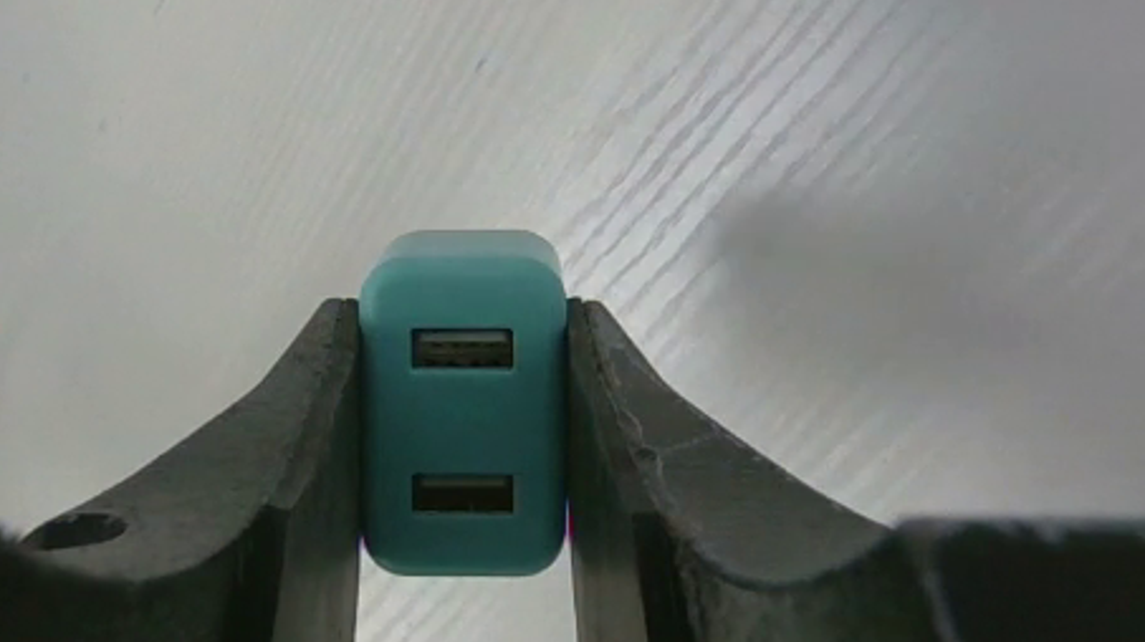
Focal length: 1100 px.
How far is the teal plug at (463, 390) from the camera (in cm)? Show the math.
Physical size ≈ 4.2 cm
Edges: (463, 233), (463, 575)
Apparent size = 575 - 233 = 342 px
Distance from the camera = focal length · physical size / apparent size = 1100 · 4.2 / 342 = 13.5 cm
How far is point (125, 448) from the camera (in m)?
0.323
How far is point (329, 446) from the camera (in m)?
0.097
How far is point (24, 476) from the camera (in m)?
0.356
